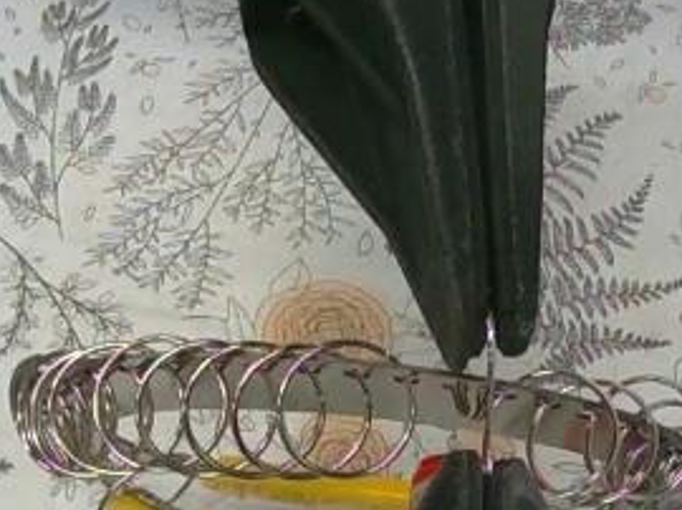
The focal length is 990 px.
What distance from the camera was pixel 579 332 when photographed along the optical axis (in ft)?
0.970

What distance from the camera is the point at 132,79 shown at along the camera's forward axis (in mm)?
350

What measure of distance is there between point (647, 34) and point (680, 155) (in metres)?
0.061

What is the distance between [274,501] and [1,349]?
88 millimetres

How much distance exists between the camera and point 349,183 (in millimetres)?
172

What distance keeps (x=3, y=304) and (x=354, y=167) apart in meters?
0.161

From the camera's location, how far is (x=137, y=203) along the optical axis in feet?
1.049

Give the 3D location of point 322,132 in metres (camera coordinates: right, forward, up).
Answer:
(-0.003, 0.177, 0.021)

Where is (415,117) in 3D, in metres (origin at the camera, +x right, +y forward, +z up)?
(0.010, 0.137, 0.019)

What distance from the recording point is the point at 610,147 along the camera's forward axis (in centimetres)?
34.1

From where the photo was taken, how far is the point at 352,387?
0.489ft

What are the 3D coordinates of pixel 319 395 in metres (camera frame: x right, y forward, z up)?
(-0.003, 0.150, -0.021)

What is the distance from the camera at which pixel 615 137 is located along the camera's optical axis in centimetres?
34.4

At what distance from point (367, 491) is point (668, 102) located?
18.9 cm

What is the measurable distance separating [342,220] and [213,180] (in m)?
0.043

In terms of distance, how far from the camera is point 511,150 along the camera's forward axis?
138mm

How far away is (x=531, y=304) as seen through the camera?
143 millimetres
